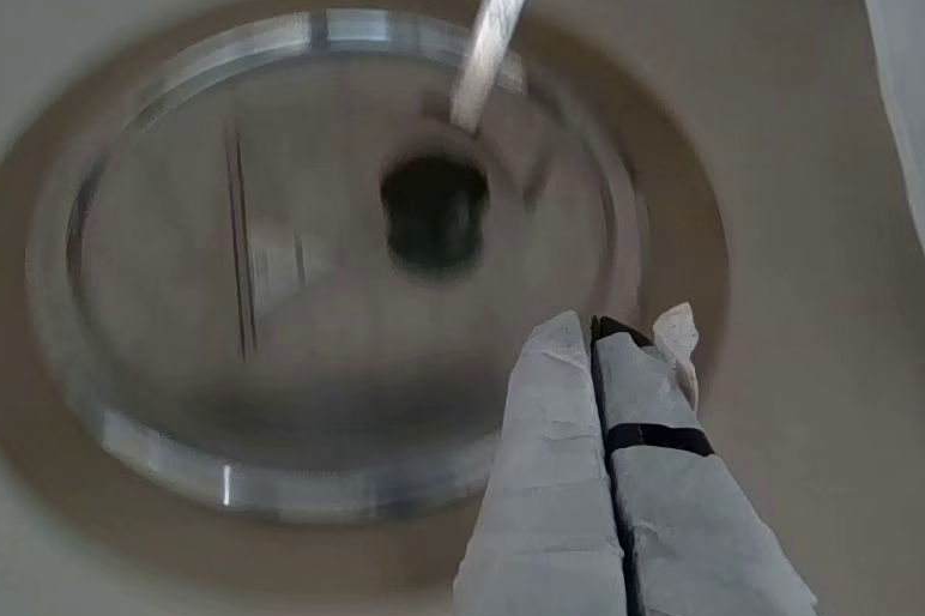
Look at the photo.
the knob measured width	3.9 cm
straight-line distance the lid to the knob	6.6 cm
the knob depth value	29.9 cm
